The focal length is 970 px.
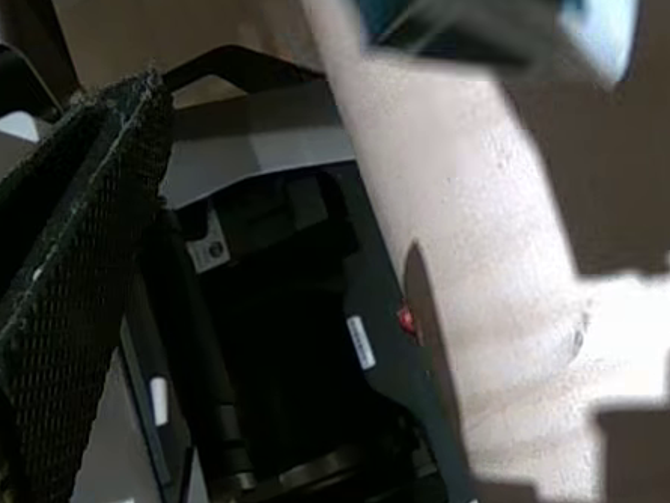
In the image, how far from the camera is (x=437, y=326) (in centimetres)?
24.2

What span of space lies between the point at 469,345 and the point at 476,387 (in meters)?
0.01

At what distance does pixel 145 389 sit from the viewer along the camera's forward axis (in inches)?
18.13

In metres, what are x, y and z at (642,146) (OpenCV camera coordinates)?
(0.072, -0.024, 0.219)

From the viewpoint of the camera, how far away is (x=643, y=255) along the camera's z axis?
0.22 meters

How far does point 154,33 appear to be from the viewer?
1.27 m

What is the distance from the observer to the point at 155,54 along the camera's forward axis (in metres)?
1.27

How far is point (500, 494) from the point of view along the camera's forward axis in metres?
0.23

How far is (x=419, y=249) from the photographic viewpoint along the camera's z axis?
24.5 cm

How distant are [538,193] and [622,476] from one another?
0.07 meters

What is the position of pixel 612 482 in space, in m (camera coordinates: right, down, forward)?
(0.063, 0.052, 0.219)

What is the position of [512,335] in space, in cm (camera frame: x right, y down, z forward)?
(4.3, 2.0, 23.1)

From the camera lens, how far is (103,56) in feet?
4.28

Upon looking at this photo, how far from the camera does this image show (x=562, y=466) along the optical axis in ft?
0.74
